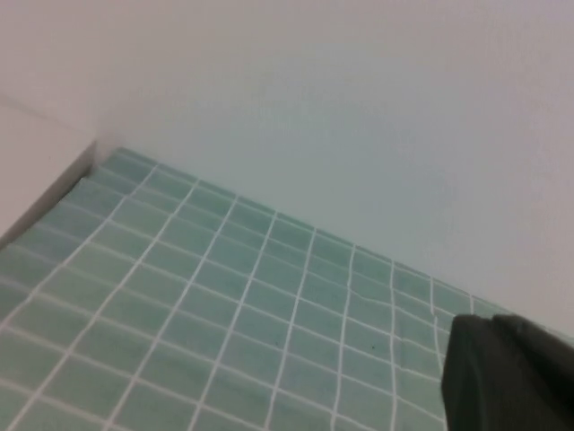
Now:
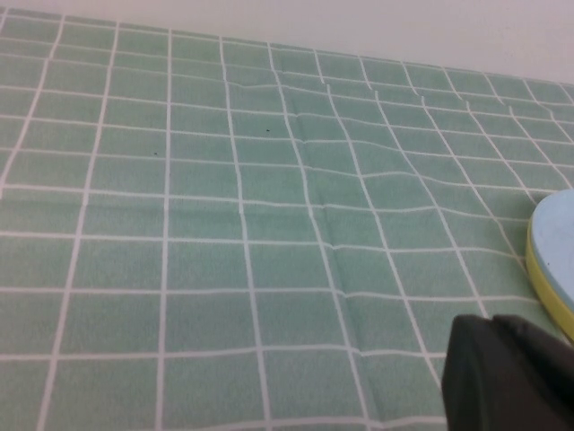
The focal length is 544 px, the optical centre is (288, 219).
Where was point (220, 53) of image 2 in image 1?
[350, 260]
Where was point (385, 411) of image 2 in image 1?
out of view
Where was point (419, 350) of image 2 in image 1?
out of view
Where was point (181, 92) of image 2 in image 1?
[310, 290]
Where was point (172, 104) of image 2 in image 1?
[300, 299]
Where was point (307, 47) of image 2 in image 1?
[426, 273]
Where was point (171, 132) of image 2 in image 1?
[293, 326]
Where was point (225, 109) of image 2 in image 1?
[342, 315]
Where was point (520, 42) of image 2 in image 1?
out of view
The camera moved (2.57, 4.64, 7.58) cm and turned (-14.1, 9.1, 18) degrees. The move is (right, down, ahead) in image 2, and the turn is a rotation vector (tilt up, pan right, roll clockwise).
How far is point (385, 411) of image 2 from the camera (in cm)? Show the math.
Match in image 1: out of view, so can't triangulate
Estimated depth ≈ 26.4 cm
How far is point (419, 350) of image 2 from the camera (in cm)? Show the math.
Match in image 1: out of view, so can't triangulate
Estimated depth ≈ 29.5 cm
